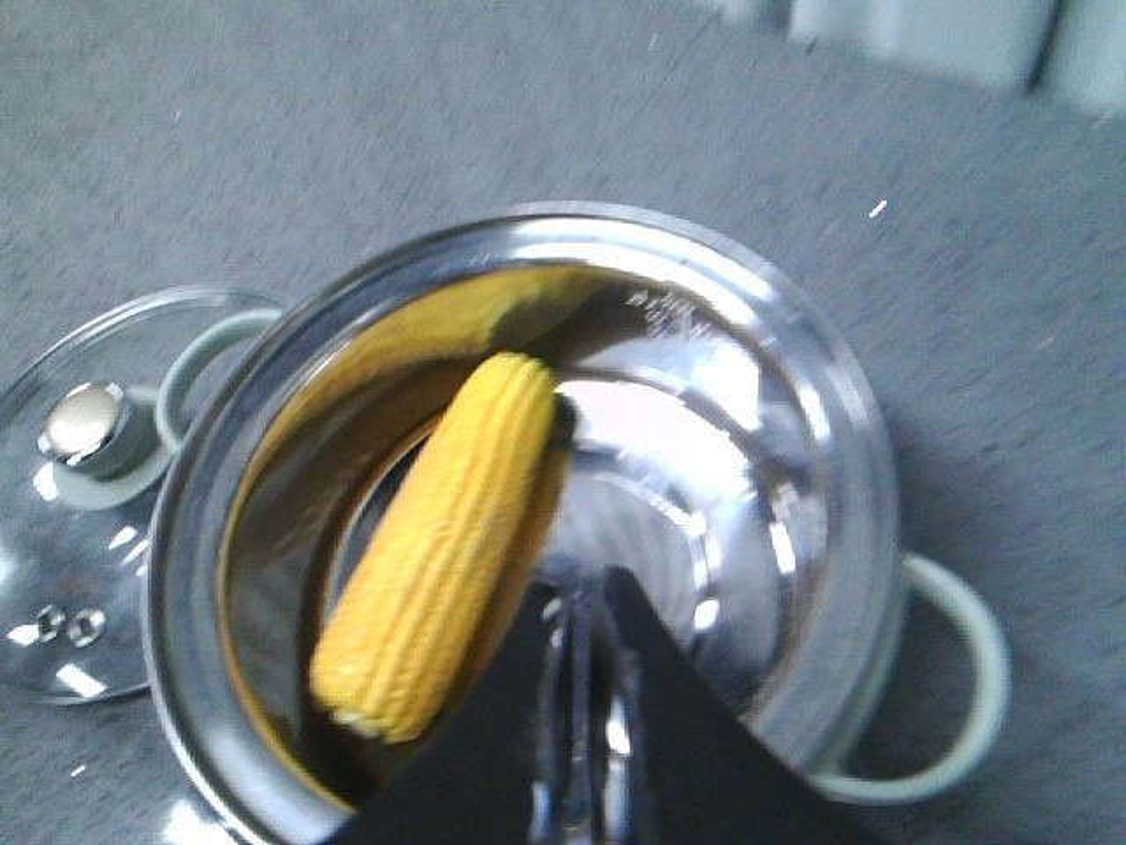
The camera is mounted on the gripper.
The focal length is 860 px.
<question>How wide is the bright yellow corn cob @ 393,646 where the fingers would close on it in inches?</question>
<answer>2.0 inches.</answer>
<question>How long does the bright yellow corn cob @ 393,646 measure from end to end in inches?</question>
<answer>6.2 inches.</answer>
